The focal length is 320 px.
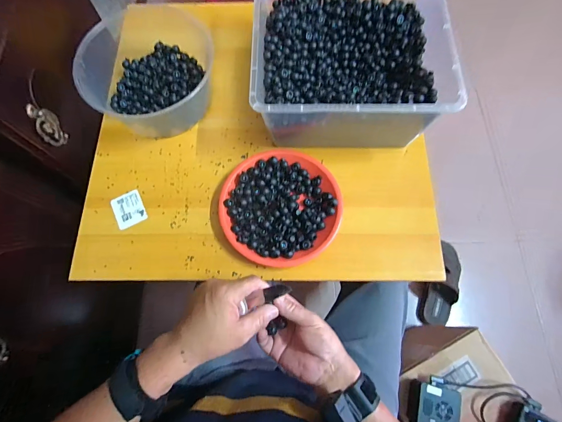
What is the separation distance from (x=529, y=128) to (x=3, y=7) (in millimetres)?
1729

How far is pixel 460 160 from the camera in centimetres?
111.3

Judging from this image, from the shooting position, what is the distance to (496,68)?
4.869ft

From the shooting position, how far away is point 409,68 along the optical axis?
540 millimetres

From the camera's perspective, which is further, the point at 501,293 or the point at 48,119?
the point at 501,293

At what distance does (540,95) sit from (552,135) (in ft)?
0.664

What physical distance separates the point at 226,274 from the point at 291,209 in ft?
0.484

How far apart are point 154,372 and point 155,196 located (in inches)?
11.75

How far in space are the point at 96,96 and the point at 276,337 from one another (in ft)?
1.665

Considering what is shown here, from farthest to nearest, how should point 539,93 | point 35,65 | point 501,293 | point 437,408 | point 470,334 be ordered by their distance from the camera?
point 539,93 → point 501,293 → point 470,334 → point 437,408 → point 35,65

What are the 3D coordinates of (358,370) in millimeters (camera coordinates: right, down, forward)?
(97, 200, 401)

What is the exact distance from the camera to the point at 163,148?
582 millimetres

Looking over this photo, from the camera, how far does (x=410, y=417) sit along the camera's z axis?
0.584 m

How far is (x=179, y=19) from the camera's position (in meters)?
0.576

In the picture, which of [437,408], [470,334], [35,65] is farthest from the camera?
[470,334]

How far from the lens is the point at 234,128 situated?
0.594m

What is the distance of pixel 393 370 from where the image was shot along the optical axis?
0.577 metres

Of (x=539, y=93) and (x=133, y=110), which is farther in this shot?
(x=539, y=93)

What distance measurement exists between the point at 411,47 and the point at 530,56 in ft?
4.143

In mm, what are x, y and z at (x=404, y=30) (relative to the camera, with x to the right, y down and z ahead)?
(207, -304, 538)

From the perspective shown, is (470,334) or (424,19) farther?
(470,334)

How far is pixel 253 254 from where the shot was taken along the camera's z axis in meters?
0.493

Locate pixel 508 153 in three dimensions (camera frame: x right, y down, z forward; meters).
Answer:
(1.009, -0.254, 1.415)
